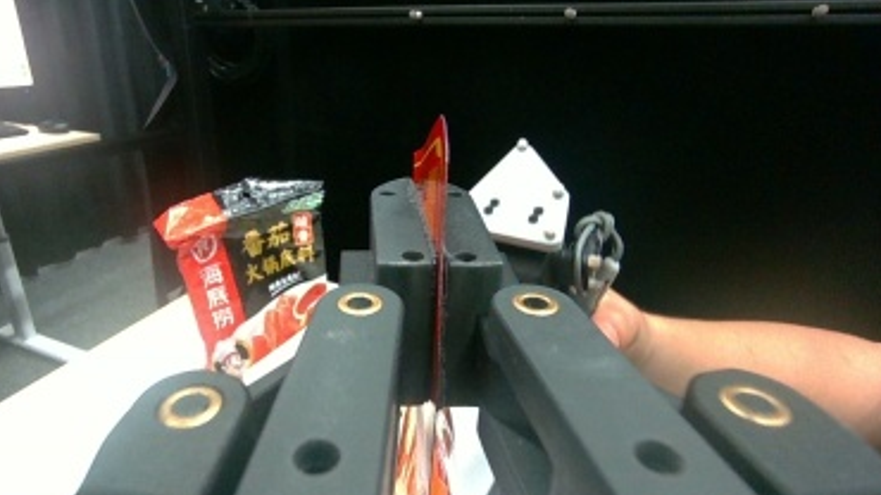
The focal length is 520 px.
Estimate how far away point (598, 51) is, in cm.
102.3
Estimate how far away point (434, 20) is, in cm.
111.1
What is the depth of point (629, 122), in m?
1.041
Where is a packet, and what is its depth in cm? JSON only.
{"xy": [244, 239], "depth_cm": 45.9}
